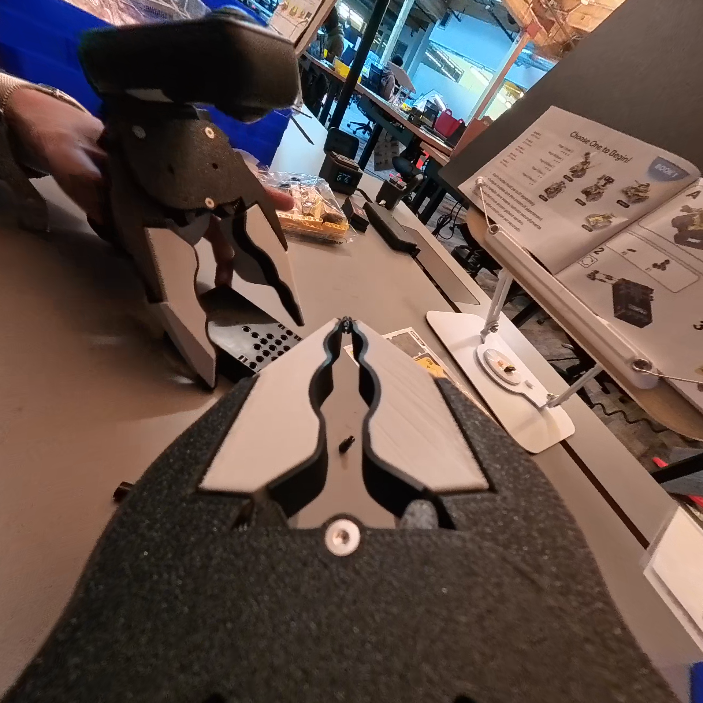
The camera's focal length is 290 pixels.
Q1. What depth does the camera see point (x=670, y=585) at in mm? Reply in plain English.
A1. From where the picture was taken, point (x=670, y=585) is about 293 mm away.

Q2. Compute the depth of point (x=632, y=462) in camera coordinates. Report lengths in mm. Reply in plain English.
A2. Point (x=632, y=462) has a depth from the camera of 436 mm.

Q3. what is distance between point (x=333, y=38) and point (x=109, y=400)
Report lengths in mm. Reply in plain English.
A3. The direct distance between point (x=333, y=38) and point (x=109, y=400) works out to 5208 mm.

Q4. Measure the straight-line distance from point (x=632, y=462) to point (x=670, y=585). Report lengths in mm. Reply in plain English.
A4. The actual distance between point (x=632, y=462) and point (x=670, y=585) is close to 187 mm.

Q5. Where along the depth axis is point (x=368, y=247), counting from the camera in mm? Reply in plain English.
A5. Point (x=368, y=247) has a depth from the camera of 498 mm.

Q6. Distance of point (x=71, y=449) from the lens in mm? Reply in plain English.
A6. Looking through the camera, point (x=71, y=449) is about 149 mm away.

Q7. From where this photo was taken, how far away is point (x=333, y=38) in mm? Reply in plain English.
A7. The z-distance from the camera to point (x=333, y=38) is 3635 mm.

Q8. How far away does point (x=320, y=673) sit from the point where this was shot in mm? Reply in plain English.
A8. The estimated depth of point (x=320, y=673) from the camera is 38 mm.

